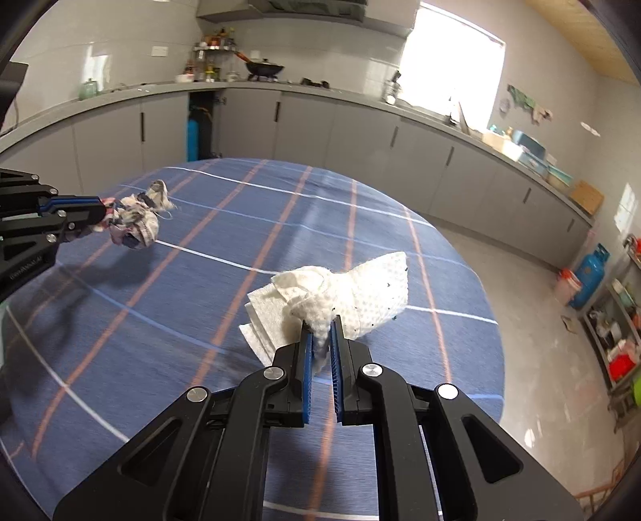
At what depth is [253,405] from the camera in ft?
0.197

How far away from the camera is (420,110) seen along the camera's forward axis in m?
1.764

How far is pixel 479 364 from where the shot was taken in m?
0.172

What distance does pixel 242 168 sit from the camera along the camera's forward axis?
417 mm

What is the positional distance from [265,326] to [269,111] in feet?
5.804

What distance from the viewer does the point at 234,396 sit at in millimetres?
63

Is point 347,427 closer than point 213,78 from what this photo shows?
Yes

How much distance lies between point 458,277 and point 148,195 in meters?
0.349

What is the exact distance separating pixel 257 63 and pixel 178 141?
34.70 inches

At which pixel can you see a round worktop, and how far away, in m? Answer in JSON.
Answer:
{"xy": [400, 245], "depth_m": 0.306}

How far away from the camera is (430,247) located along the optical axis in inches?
12.40

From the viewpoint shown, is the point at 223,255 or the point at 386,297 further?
the point at 223,255

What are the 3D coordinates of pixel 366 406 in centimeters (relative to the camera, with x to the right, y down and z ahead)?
(1.5, 4.3, 6.5)

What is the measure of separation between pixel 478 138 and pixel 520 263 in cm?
120.6

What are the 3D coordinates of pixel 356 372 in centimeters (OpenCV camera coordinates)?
(1.4, 3.7, 7.8)

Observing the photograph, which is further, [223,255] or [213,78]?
[213,78]

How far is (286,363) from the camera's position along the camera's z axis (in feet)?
0.281

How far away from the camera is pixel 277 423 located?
2.52 inches
